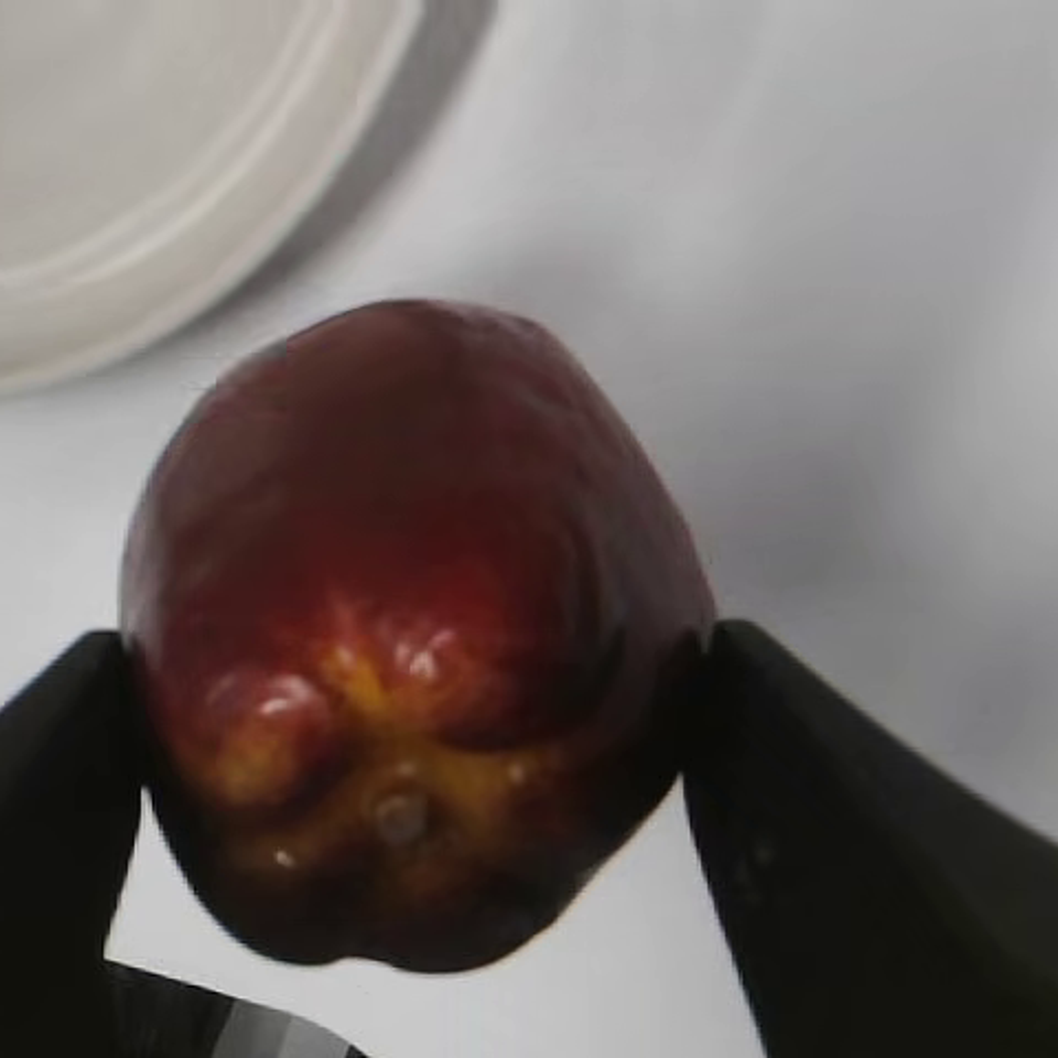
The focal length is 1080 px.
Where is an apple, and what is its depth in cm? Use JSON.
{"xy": [417, 576], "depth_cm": 8.9}
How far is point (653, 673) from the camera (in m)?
0.102
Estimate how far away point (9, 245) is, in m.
0.187
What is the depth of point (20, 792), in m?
0.083
